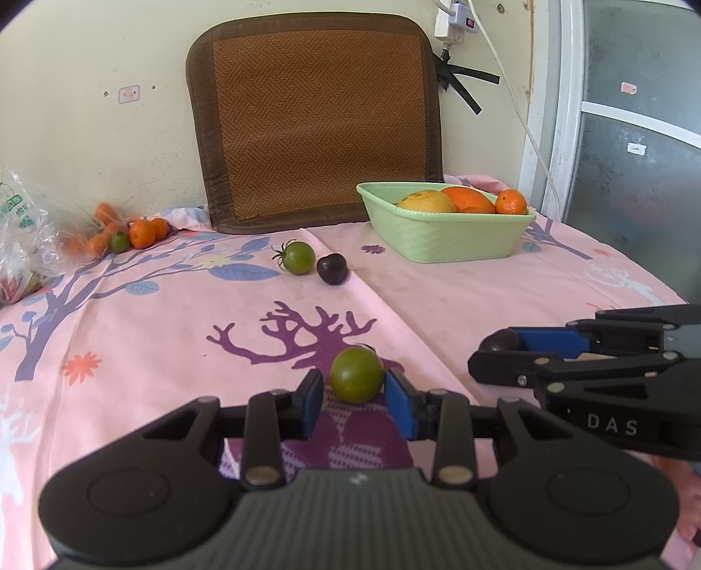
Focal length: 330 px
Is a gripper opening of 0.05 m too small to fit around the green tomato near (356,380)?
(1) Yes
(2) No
2
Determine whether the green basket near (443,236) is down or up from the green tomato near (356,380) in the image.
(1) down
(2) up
2
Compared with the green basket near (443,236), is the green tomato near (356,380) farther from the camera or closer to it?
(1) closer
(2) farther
1
